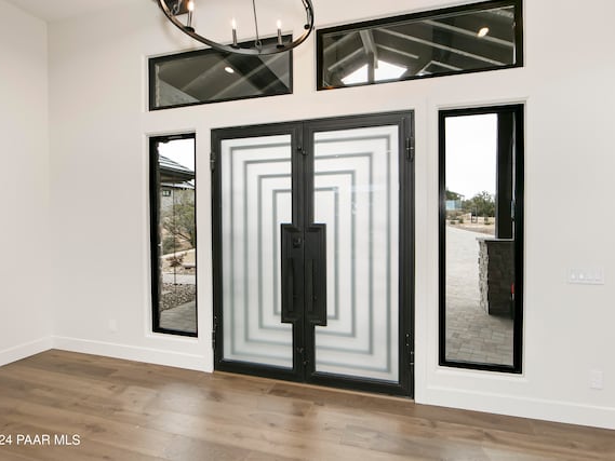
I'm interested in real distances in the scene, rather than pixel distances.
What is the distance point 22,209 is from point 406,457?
4.43 m

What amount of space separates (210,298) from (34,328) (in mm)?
2233

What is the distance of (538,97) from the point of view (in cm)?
243

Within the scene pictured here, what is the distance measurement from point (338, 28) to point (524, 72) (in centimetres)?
156

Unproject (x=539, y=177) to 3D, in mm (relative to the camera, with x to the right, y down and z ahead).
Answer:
(1748, -398, 2433)

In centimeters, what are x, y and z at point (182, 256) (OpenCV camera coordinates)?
(-136, 28, 367)

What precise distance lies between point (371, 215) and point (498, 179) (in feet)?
3.50

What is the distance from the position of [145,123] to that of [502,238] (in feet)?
11.9

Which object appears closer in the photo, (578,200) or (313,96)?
(578,200)

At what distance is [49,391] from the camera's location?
3.02m

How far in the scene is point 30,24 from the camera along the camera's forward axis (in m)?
3.80

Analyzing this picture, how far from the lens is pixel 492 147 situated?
8.80ft

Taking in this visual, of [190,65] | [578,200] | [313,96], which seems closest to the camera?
[578,200]

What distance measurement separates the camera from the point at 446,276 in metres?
2.80

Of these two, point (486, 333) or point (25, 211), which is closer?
point (486, 333)

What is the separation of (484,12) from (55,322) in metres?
5.40

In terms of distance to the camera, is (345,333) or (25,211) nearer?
(345,333)

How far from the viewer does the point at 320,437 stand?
2.31m

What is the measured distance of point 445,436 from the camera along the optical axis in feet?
7.49

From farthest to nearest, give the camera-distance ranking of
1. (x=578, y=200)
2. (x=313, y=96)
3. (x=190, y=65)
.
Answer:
(x=190, y=65)
(x=313, y=96)
(x=578, y=200)

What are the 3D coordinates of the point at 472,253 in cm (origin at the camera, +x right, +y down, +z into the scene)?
(140, 19, 275)

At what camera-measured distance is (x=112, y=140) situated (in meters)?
3.69

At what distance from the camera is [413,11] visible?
272 centimetres
